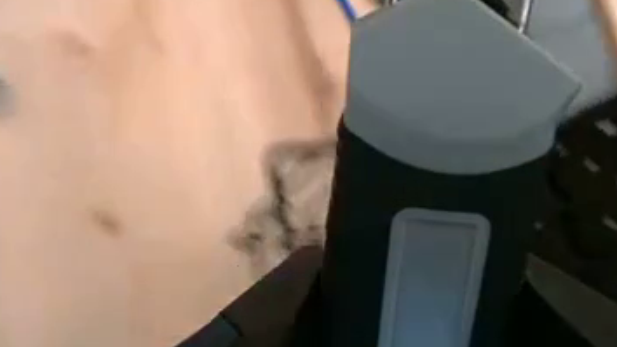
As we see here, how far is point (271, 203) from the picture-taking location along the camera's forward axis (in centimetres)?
31.9

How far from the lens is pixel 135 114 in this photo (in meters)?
0.30

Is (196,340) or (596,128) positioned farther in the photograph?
(596,128)

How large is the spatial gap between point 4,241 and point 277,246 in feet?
0.42

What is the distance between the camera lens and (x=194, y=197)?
29.8 cm

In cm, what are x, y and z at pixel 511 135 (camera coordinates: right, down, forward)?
(2.6, -0.5, 7.1)

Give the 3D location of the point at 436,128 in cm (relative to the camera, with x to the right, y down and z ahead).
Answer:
(1.7, -0.6, 7.2)

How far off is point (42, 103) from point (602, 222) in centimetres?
25.9

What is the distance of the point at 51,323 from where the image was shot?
0.821 ft

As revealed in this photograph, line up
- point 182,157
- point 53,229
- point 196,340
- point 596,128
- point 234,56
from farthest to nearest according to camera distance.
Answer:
point 234,56 > point 182,157 > point 53,229 > point 596,128 > point 196,340

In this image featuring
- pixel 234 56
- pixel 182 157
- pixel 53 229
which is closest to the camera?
pixel 53 229

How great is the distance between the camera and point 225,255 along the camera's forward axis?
0.30 meters

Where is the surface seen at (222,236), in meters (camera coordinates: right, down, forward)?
(-0.044, 0.033, 0.299)

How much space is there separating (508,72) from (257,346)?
4.7cm

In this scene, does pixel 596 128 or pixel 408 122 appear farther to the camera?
pixel 596 128

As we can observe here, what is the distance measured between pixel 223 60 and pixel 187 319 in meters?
0.15

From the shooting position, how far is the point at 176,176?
29.8 centimetres

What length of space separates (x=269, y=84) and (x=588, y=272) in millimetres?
205

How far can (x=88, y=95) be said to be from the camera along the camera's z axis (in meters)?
0.29

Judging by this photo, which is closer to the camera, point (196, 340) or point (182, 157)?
point (196, 340)

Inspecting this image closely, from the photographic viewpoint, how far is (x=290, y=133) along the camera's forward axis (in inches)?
13.34

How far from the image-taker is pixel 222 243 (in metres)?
0.30

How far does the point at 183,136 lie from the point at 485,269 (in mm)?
249
